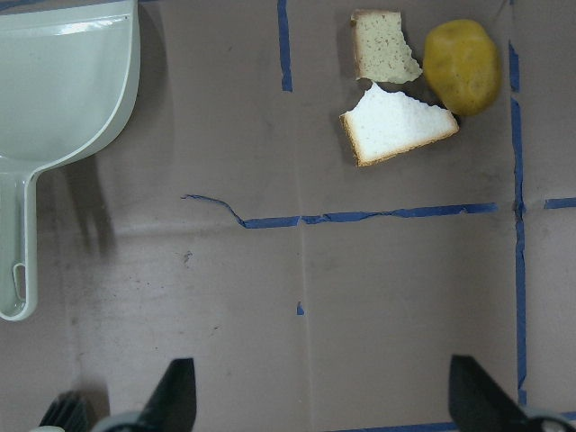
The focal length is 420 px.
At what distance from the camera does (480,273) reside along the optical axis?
447 mm

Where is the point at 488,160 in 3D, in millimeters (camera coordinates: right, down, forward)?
(208, -58, 438)

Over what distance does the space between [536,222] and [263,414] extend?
359mm

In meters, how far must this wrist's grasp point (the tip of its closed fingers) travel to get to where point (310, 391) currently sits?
0.324

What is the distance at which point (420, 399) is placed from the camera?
0.457 m

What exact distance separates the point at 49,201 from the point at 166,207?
123mm

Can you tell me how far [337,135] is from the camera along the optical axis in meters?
0.435

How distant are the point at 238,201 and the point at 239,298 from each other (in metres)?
0.104

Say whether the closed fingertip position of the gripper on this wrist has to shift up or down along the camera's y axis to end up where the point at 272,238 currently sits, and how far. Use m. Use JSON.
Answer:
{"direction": "up", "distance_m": 0.034}

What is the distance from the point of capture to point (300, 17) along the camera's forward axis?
0.426m

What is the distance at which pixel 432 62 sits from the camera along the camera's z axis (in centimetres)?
39.8

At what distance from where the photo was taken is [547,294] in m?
0.450

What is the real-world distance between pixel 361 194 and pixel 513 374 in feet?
0.852

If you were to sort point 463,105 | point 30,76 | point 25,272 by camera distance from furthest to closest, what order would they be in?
1. point 30,76
2. point 463,105
3. point 25,272

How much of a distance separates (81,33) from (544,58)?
1.560 feet

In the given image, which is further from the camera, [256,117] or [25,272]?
[256,117]

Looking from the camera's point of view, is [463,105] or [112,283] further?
[112,283]

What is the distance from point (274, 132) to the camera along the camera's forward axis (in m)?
0.434

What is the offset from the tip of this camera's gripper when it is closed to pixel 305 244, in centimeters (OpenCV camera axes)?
(0.5, -2.8, 28.3)

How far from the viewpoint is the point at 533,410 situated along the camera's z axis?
45.9 cm

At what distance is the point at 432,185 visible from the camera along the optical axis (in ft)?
1.444

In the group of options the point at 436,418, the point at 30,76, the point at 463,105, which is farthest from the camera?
the point at 436,418

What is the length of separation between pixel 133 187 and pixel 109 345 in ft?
0.563

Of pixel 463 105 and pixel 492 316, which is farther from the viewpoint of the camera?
pixel 492 316

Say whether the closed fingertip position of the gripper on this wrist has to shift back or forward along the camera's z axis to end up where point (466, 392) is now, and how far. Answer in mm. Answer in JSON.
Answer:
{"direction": "back", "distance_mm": 29}

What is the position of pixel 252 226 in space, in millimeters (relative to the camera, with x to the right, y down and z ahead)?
(-40, 11, 441)

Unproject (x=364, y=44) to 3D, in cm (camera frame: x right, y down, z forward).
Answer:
(7.5, -17.1, 41.8)
